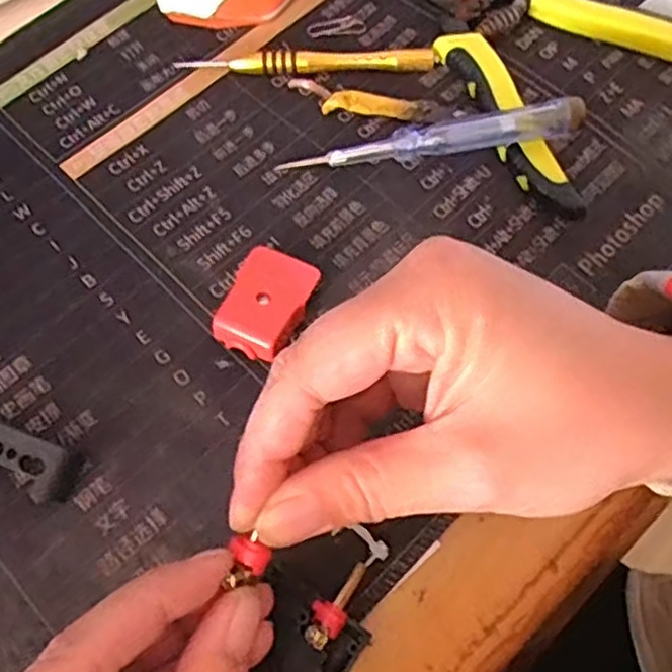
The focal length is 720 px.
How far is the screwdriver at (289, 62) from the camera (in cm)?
32.1
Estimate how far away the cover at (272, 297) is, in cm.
27.2
